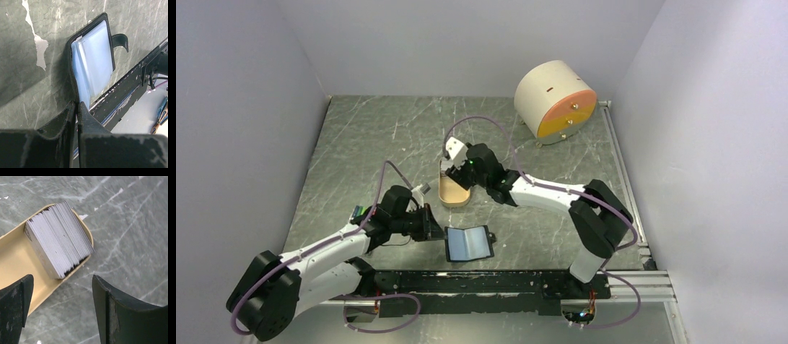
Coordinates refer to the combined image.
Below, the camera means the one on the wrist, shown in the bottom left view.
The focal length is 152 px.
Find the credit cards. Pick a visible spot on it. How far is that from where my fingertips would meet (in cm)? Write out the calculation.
Where the fingertips would meet: pixel (62, 278), depth ≈ 14.9 cm
Credit cards: pixel (58, 239), depth ≈ 20.5 cm
Ahead = object depth − fingertip depth = 20.5 − 14.9 = 5.6 cm
Right of the fingertips ≈ -0.7 cm
Down from the fingertips ≈ -4.6 cm
Distance = √(ahead² + right² + down²) = √(5.6² + (-0.7)² + (-4.6)²) = 7.3 cm
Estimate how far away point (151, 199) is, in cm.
35.7
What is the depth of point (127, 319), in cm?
6.1
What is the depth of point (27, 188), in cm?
26.3
